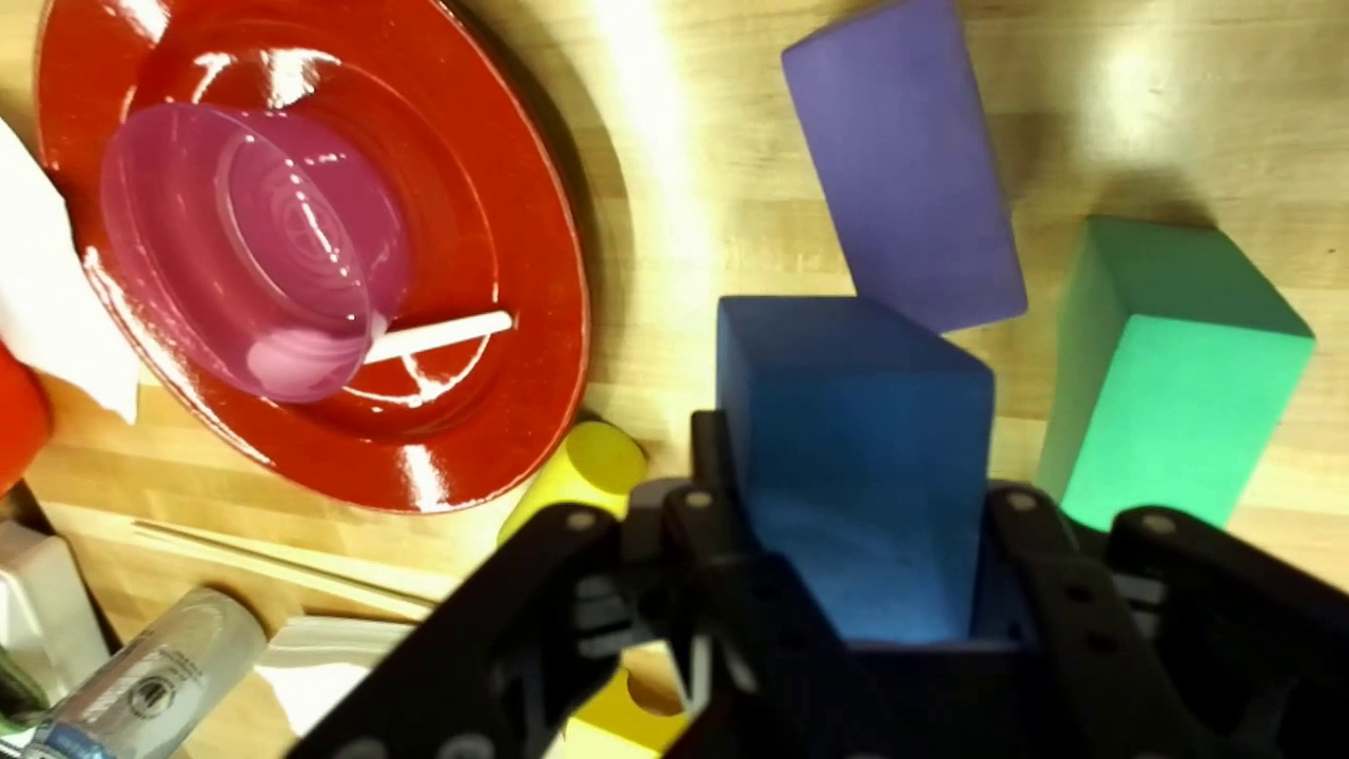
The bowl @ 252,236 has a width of 124 mm.
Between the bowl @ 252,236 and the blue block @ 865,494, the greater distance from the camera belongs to the bowl.
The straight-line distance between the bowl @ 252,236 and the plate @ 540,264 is 143 mm.
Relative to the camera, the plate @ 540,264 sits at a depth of 285 mm.
